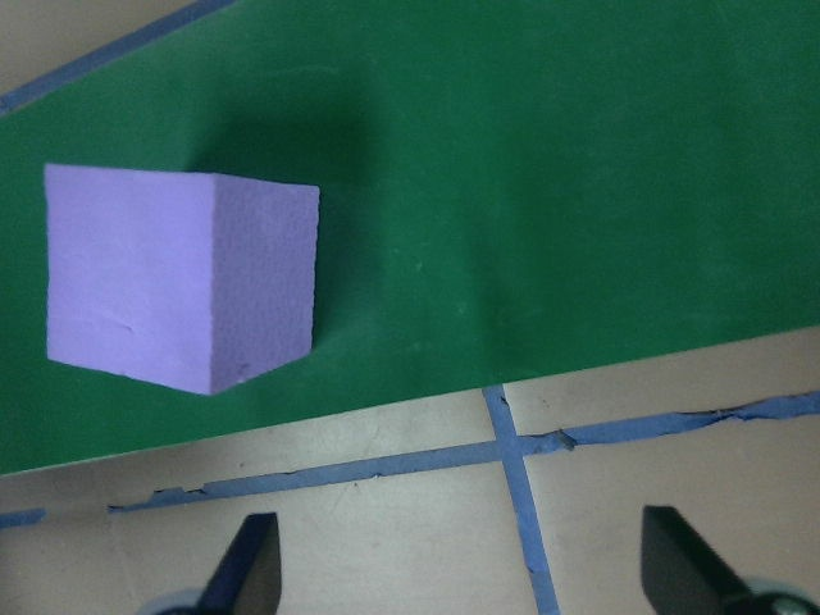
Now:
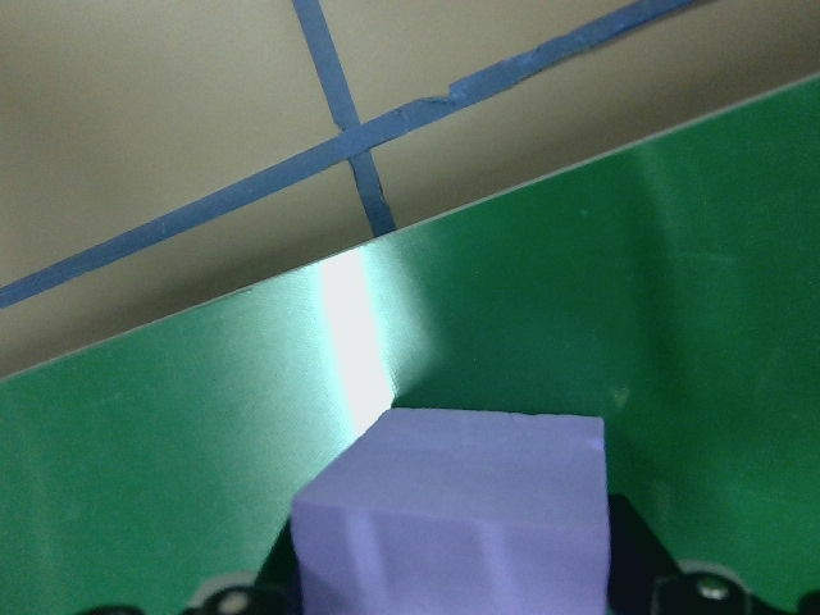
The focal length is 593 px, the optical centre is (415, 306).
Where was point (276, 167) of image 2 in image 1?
out of view
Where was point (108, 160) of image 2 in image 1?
out of view
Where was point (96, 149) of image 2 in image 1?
out of view
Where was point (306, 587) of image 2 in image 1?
on the gripper
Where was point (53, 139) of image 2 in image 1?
out of view
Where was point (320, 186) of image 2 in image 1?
out of view
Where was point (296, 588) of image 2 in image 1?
on the gripper
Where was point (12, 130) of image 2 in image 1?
out of view
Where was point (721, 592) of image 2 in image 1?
on the gripper
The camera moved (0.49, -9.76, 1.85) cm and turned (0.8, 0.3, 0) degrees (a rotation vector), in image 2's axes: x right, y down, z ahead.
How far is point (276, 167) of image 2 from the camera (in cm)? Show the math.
In image 1: out of view, so can't triangulate
Depth by eye ~ 24.7 cm
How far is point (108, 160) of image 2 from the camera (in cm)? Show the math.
In image 1: out of view, so can't triangulate
Depth by eye ~ 27.0 cm
